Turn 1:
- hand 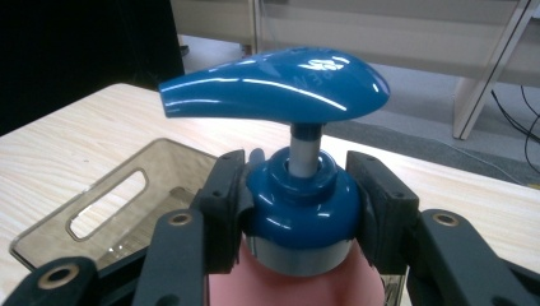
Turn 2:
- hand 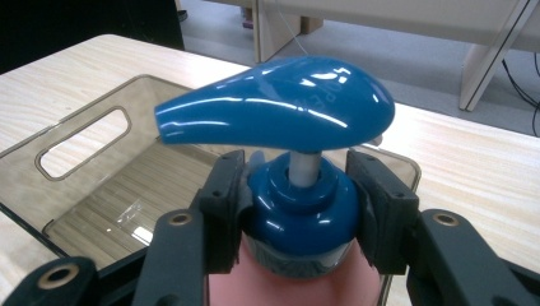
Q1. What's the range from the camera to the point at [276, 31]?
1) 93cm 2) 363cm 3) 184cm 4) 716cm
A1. 3

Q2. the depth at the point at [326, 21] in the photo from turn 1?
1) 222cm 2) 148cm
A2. 2

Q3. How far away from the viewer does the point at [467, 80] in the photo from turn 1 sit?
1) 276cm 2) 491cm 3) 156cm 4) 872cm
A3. 3

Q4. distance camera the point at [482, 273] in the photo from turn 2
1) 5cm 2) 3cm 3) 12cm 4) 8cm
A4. 1

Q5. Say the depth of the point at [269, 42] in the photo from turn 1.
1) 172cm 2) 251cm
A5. 1

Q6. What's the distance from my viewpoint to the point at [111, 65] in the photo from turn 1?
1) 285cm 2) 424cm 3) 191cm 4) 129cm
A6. 4

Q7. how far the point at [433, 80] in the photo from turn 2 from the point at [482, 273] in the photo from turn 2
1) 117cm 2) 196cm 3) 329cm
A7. 2

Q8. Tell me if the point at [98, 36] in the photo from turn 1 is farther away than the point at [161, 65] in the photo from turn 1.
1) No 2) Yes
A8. 1

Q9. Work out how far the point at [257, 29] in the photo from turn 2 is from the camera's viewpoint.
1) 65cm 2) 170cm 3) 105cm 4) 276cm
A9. 2

